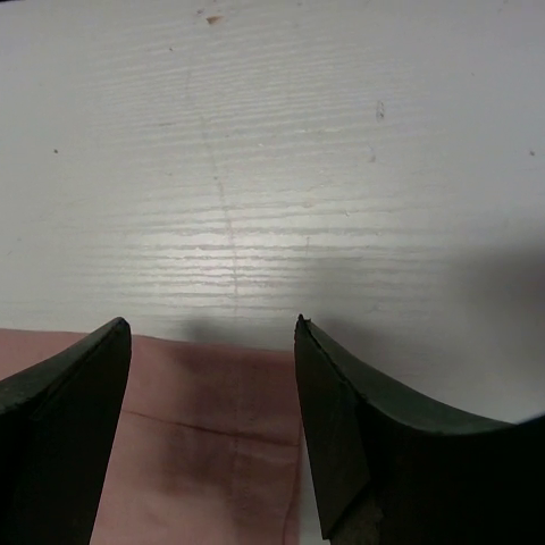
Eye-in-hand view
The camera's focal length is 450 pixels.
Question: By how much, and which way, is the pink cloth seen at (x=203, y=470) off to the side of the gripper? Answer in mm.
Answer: left 5

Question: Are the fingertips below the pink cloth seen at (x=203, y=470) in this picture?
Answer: no

